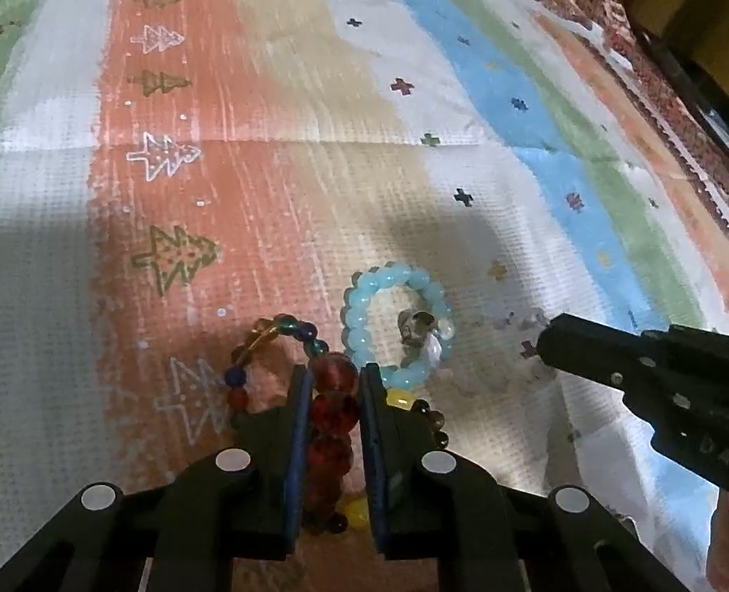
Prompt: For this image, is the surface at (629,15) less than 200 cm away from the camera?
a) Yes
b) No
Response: a) Yes

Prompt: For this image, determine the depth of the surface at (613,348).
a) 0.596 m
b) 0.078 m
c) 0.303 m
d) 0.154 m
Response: d) 0.154 m

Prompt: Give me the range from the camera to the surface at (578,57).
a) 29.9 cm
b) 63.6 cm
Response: b) 63.6 cm

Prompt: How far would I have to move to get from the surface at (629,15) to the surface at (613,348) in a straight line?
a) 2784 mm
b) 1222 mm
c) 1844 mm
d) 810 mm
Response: b) 1222 mm

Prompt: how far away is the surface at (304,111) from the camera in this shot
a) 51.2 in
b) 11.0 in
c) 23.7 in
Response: b) 11.0 in

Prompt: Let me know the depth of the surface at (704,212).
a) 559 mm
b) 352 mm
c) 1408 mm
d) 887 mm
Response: a) 559 mm

